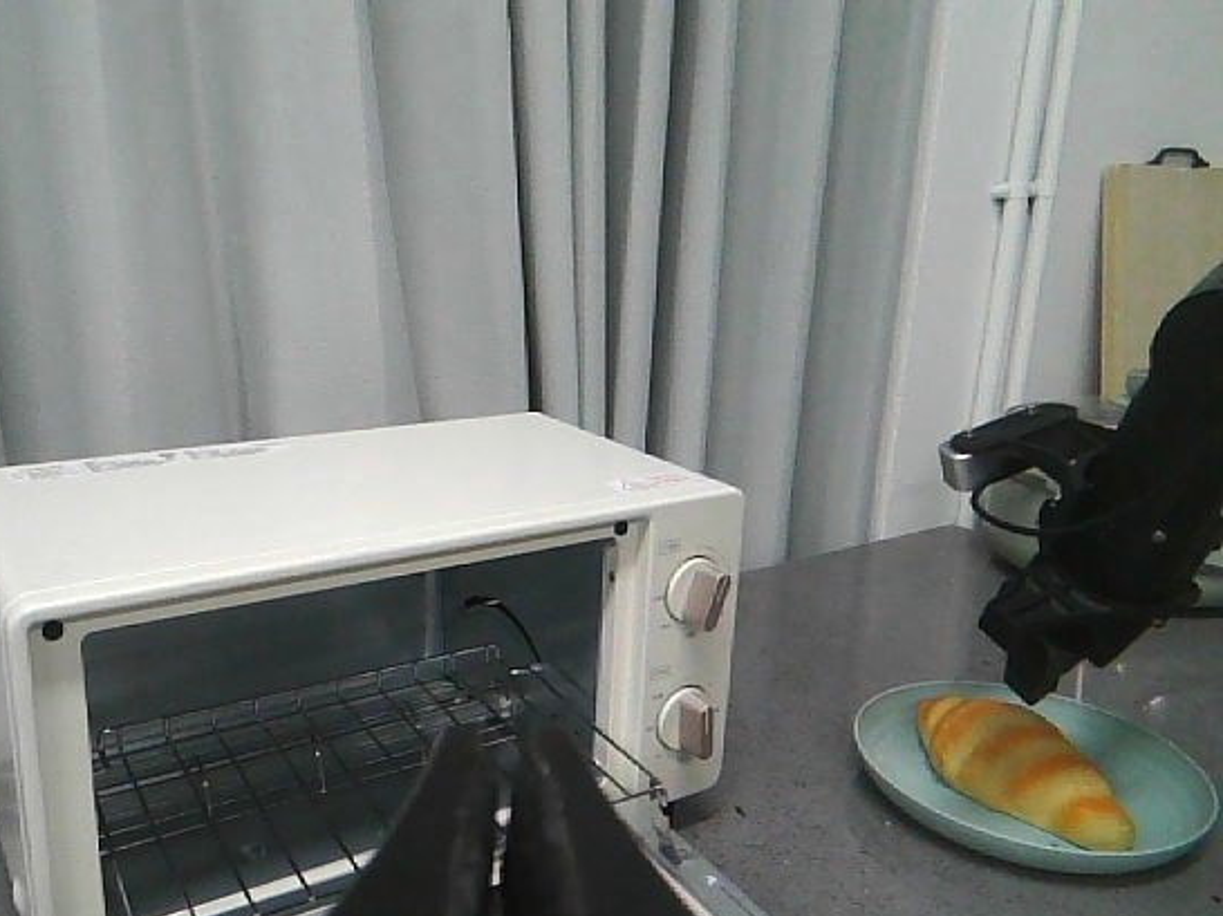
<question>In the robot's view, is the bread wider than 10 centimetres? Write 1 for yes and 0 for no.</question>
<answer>0</answer>
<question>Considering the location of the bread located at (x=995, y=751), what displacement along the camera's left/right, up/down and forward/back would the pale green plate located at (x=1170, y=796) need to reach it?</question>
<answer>10.7 centimetres to the left, 2.8 centimetres up, 0.7 centimetres back</answer>
